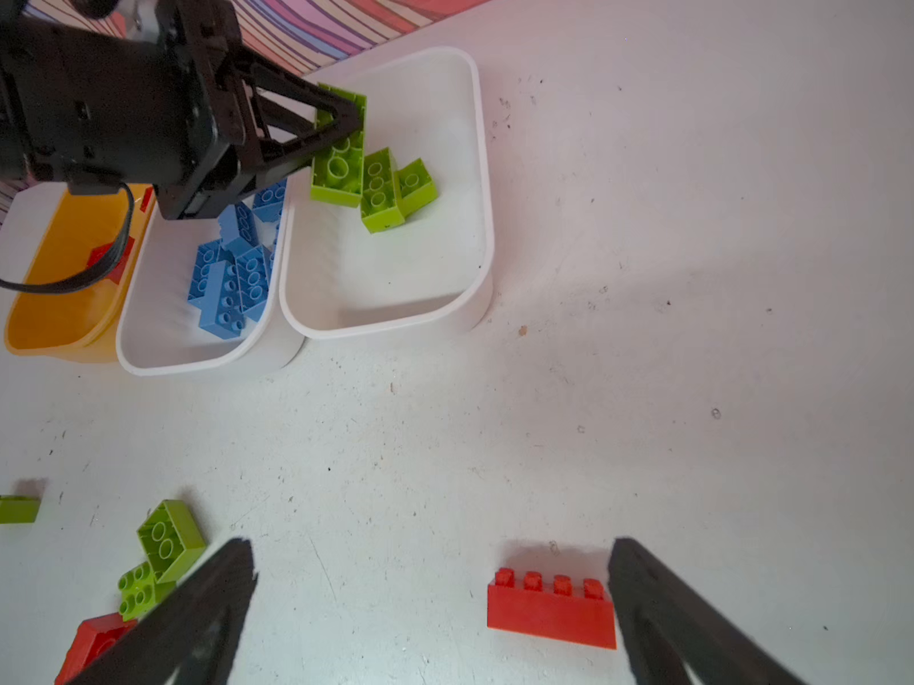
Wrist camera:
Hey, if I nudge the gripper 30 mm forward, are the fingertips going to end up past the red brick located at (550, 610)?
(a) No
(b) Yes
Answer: a
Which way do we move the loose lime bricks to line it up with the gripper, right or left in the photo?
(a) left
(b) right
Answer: b
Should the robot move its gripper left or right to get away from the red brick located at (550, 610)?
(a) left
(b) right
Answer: a
